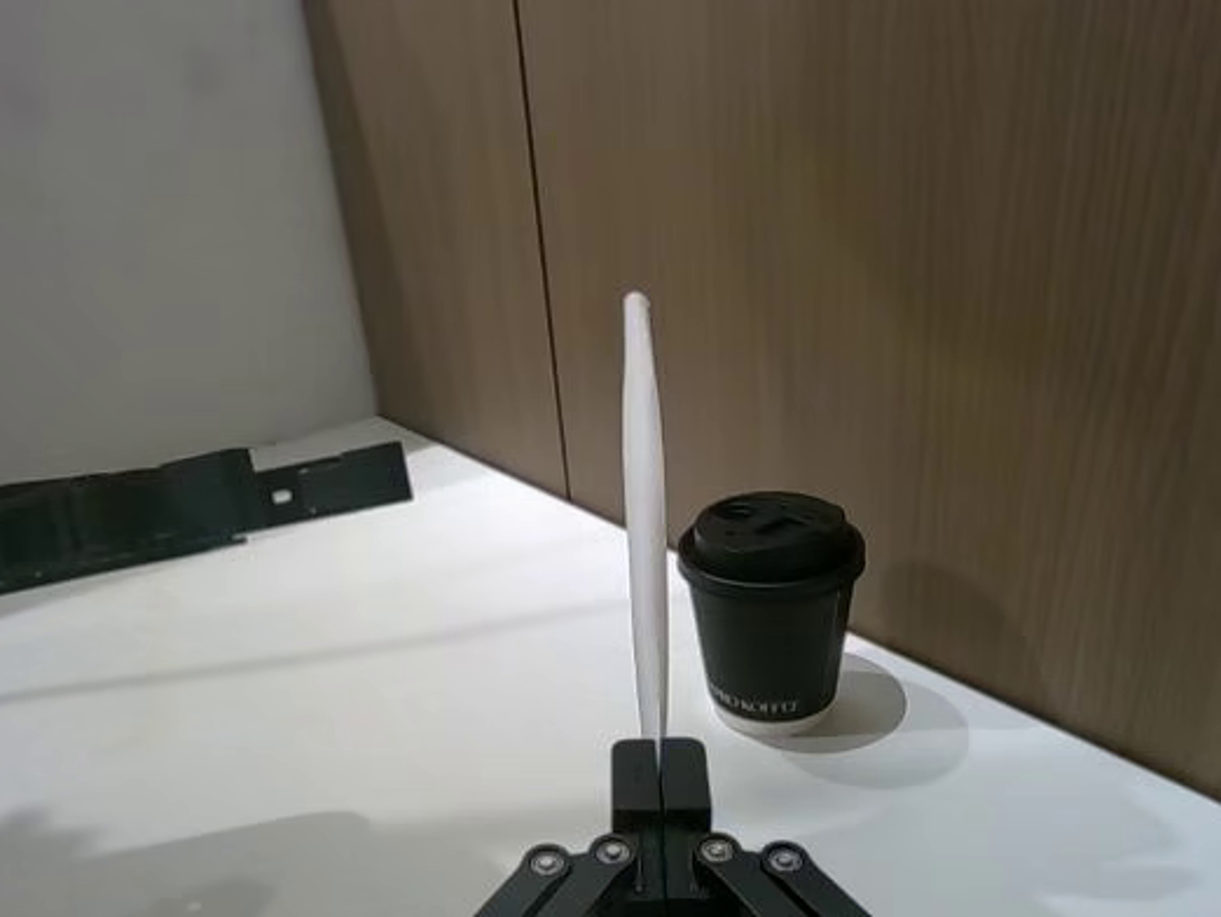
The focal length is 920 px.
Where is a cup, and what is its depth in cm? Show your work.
Position in the image: (768, 560)
Opposite edges: (771, 492), (771, 733)
Apparent span = 733 − 492 = 241 px
Real span ≈ 12.0 cm
Distance = focal length × real span ÷ apparent span = 920 × 12.0 ÷ 241 = 45.8 cm
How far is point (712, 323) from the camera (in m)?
0.55
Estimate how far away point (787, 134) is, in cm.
45.9
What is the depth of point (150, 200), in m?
0.82
